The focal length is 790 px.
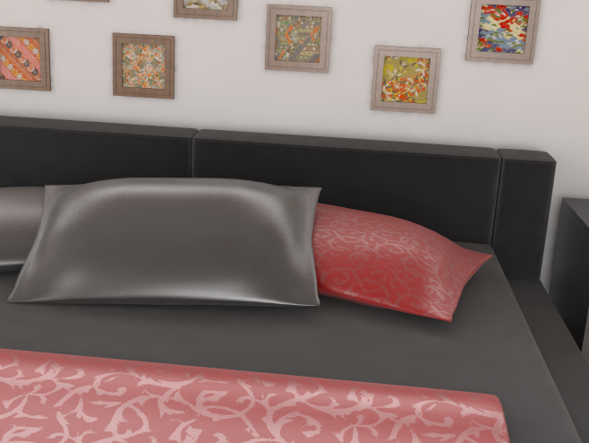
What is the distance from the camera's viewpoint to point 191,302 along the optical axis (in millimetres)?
1803

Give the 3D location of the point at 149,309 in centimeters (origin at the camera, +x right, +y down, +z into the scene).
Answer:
(-33, 20, 181)

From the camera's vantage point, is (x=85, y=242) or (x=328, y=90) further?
(x=328, y=90)

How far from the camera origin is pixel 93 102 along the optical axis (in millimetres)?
2559

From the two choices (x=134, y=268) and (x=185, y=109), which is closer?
(x=134, y=268)

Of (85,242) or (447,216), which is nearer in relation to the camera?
(85,242)

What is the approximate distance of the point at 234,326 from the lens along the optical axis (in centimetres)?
176

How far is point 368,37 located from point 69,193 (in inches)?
40.5

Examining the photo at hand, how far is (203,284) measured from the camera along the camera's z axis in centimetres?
180

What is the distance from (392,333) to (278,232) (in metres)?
0.35

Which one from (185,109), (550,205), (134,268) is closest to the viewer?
(134,268)

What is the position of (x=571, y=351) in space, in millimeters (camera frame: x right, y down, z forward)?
(685, 321, 2007)

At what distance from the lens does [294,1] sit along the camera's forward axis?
2.41 metres

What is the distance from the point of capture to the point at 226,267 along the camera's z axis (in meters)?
1.81

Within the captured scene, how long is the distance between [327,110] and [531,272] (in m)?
0.79

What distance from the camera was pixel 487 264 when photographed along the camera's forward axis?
2215mm

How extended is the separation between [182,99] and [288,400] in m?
1.38

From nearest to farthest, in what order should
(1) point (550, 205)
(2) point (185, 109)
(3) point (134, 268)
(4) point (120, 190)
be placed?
(3) point (134, 268) → (4) point (120, 190) → (1) point (550, 205) → (2) point (185, 109)

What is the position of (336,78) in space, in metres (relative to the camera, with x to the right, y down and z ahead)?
(0.13, -0.45, 2.47)

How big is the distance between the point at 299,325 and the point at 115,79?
1.17m

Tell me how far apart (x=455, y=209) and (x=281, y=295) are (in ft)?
2.58

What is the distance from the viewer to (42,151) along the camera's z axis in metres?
2.43

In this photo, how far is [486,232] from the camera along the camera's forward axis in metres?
2.39
